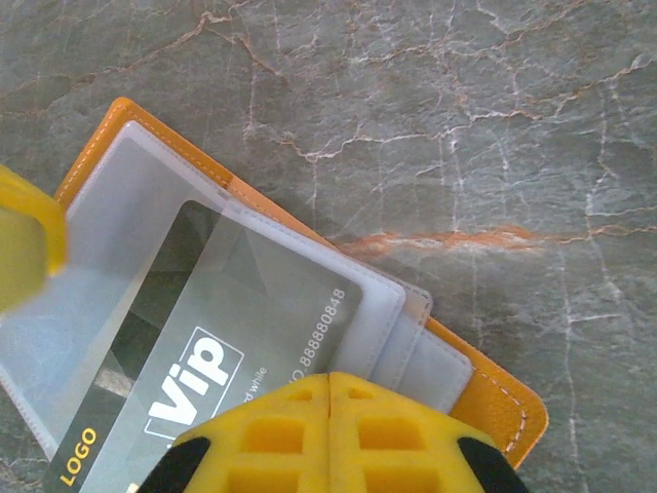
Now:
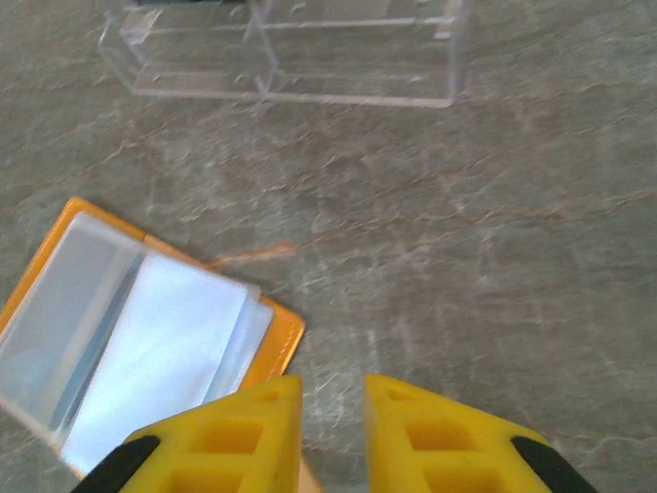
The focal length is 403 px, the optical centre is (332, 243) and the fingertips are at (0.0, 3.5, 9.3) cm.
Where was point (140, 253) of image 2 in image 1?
[221, 203]
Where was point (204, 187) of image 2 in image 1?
[350, 100]
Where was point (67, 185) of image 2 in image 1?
[117, 81]
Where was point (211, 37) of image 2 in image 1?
out of view
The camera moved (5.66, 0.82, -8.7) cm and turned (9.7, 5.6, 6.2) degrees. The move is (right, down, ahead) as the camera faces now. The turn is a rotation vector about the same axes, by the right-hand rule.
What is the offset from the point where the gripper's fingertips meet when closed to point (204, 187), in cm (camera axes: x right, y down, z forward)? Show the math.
Match in image 1: (350, 100)
Lens distortion: small
With the camera's turn undone = (350, 100) rotated by (-9.7, -5.6, -6.2) degrees = (299, 174)
Shift in x = 299 - 204 = 95 px
Pixels from centre = 299 - 332 = -33 px
Depth = (focal length * move right - pixels from centre * move ahead) / shift = (403 * 5.66 - (-33) * (-8.7)) / 95 = (2280.98 - 287.1) / 95 = 1993.88 / 95 = 21.0 cm
Right of the camera = (x - centre x) * depth / focal length = (204 - 332) * 21.0 / 403 = -6.7 cm
Down from the camera = (y - centre y) * depth / focal length = (187 - 243) * 21.0 / 403 = -2.9 cm
From the fingertips = (right, down, depth) - fingertips = (-6.7, -2.9, 21.0) - (0.0, 3.5, 9.3) = (-6.7, -6.4, 11.7) cm
Would the fingertips close on that exact spot? no
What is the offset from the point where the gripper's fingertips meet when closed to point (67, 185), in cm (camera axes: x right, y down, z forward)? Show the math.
Match in image 1: (117, 81)
Lens distortion: small, but the point shifts too little to triangulate reliably
Depth by eye ~ 24.2 cm
Right of the camera ~ -16.2 cm
Down from the camera ~ -3.5 cm
From the fingertips = (right, down, depth) - fingertips = (-16.2, -3.5, 24.2) - (0.0, 3.5, 9.3) = (-16.2, -7.0, 14.9) cm
Would the fingertips close on that exact spot? no
